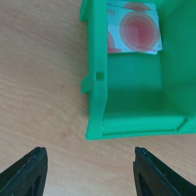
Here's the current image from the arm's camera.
move needed by the fingertips to reach the red blotch at <134, 31>, gripper frame -> right by 0.054 meters, up by 0.059 meters and forward by 0.155 meters
